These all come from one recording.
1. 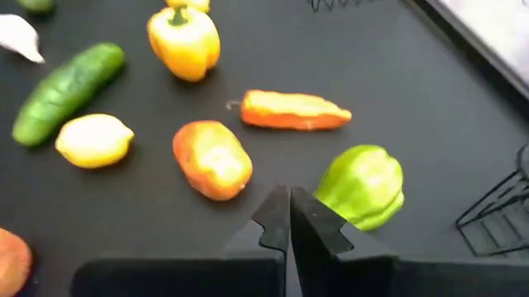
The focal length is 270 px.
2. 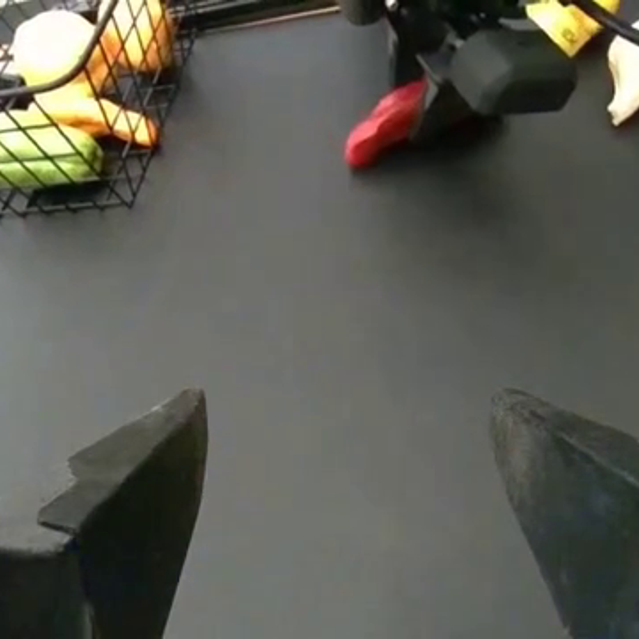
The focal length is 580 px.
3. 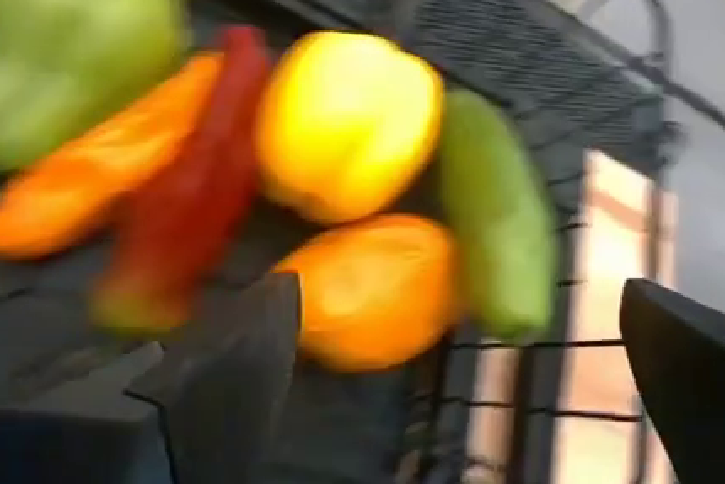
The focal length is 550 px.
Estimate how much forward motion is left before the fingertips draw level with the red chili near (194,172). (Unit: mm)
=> The red chili near (194,172): 97 mm.
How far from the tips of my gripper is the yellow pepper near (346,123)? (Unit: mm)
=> Roughly 125 mm.
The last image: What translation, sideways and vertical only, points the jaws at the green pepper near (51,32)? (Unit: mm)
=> Shift 138 mm to the left and 44 mm up.
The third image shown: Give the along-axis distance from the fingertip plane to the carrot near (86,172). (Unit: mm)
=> 95 mm.
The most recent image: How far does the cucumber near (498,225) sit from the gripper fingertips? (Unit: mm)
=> I'd put it at 107 mm.
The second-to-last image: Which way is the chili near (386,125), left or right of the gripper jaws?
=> Right, no doubt.
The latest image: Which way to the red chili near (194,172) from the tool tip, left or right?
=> Left!
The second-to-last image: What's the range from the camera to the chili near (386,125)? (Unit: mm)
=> Roughly 389 mm.
